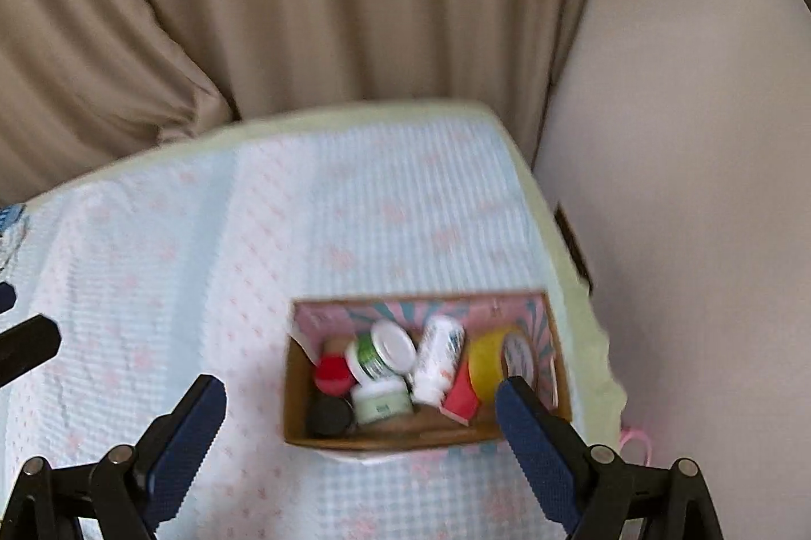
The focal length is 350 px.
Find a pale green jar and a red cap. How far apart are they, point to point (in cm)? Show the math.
Pale green jar: pixel (381, 402), depth ≈ 38.5 cm
Red cap: pixel (332, 373), depth ≈ 42.4 cm
Gap across the image ≈ 6.3 cm
Depth gap = 42.4 - 38.5 = 3.9 cm
Straight-line distance = √(gap across the image² + depth gap²) = √(6.3² + 3.9²) = 7.4 cm
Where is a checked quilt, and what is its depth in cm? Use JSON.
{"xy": [185, 294], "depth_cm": 55.5}
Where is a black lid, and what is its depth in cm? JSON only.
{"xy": [328, 415], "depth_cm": 39.5}
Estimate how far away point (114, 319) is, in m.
0.542
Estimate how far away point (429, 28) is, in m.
0.673
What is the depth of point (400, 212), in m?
0.581
